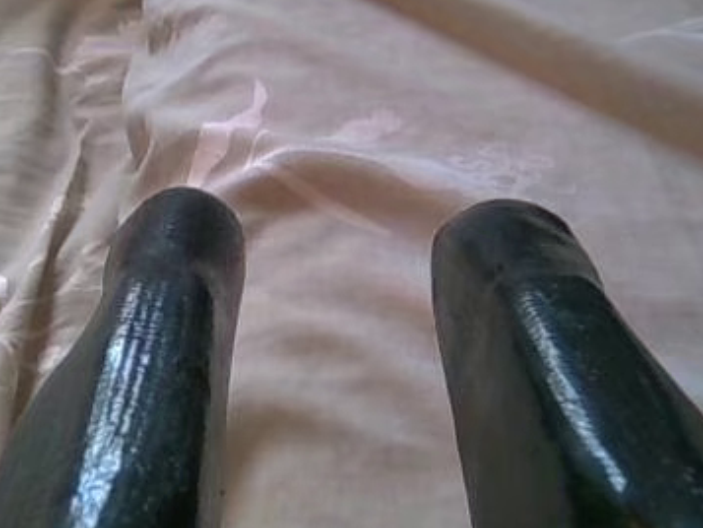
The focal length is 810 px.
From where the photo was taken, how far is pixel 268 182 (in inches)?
11.57

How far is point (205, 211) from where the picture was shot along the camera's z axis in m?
0.10

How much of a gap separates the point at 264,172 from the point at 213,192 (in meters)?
0.02

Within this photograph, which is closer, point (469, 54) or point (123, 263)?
point (123, 263)

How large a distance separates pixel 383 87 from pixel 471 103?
0.123 ft

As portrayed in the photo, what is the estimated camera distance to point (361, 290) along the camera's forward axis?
0.27 m

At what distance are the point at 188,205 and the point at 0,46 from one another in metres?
0.45

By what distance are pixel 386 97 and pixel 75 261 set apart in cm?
17.8

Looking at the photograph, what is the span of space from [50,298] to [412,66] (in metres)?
0.20

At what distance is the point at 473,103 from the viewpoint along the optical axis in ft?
1.07

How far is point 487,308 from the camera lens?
0.08 meters

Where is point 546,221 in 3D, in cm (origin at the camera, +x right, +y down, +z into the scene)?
(2.4, -0.5, 9.8)

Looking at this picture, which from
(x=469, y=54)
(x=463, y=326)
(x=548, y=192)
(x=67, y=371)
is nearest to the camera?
(x=67, y=371)

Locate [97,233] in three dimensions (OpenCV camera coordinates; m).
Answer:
(-0.130, -0.015, 0.400)

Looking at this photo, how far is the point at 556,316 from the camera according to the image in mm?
76

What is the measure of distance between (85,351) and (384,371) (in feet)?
0.61

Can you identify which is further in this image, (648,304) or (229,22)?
(229,22)

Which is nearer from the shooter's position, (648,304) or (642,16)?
(648,304)

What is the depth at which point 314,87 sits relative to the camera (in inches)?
13.12

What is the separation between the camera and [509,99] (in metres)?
0.33

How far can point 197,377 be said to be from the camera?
65mm

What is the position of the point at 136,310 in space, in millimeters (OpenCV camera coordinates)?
(-19, 4, 70)

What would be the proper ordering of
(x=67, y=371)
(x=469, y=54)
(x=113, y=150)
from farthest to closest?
1. (x=113, y=150)
2. (x=469, y=54)
3. (x=67, y=371)
